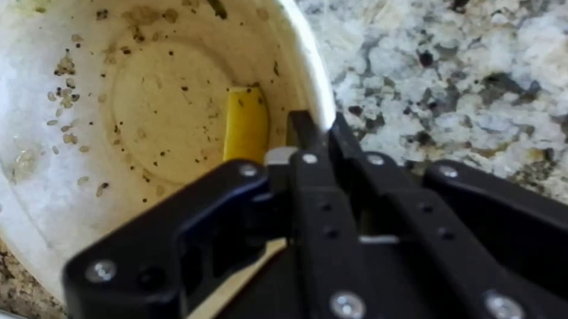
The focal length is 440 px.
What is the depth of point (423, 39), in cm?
19.8
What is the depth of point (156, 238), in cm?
9.3
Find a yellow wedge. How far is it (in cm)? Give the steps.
Position in the image: (244, 127)
Edges: (226, 122), (269, 125)
Span in the image = √((269 - 226)² + (125 - 122)²) = 43 px
Actual span ≈ 2.1 cm
Depth = focal length · actual span / span in the image = 440 · 2.1 / 43 = 21.5 cm
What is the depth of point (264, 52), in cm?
20.6
